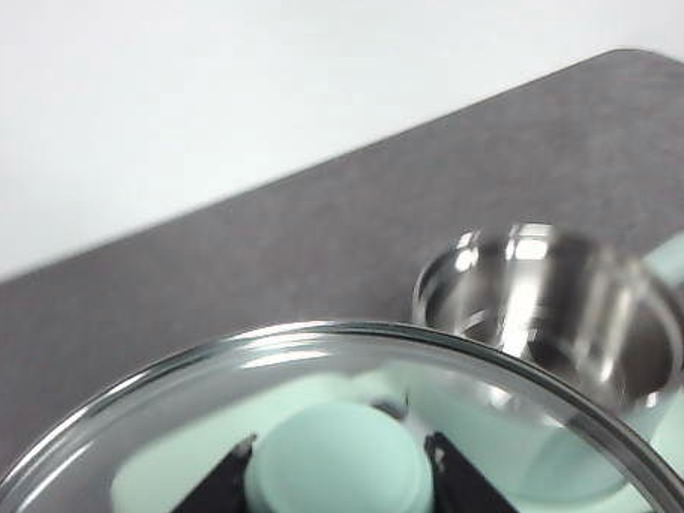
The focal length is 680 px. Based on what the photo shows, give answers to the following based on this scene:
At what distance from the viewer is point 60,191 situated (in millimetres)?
630

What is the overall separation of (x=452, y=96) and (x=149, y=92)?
39.4 centimetres

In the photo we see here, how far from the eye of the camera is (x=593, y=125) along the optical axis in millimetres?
842

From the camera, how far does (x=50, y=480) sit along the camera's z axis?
15.5 centimetres

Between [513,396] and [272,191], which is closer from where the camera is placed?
[513,396]

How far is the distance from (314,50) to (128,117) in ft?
0.666

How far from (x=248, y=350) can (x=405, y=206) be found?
0.546m

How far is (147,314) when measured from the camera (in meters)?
0.598

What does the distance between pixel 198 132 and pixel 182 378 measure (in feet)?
1.760

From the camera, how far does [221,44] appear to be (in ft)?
2.128

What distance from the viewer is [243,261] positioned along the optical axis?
25.62 inches

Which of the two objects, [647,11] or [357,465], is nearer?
[357,465]

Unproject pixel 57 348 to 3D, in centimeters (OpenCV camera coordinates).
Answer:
(-23.7, 7.7, 56.7)

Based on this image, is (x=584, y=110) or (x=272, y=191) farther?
(x=584, y=110)

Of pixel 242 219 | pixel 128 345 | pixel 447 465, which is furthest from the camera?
pixel 242 219

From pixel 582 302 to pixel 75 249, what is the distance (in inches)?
18.66

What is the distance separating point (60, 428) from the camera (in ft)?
0.528

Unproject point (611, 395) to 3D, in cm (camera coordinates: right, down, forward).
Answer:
(17.2, 8.9, 43.2)

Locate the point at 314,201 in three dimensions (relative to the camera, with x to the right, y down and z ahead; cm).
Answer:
(-2.9, -5.8, 72.7)

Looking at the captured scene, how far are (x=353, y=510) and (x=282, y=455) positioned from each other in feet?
0.052

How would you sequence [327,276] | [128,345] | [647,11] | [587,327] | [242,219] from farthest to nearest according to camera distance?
[647,11] → [242,219] → [327,276] → [128,345] → [587,327]

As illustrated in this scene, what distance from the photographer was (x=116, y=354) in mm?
561

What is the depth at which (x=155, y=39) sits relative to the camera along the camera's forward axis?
1.999 feet
